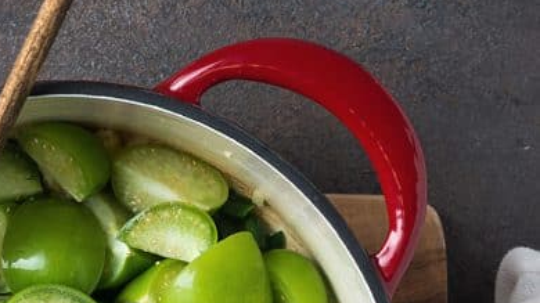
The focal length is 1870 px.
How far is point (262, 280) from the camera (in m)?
0.721
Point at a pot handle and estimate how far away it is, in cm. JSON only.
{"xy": [349, 107], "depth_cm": 71.4}
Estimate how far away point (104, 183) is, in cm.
74.6
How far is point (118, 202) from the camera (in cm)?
75.9
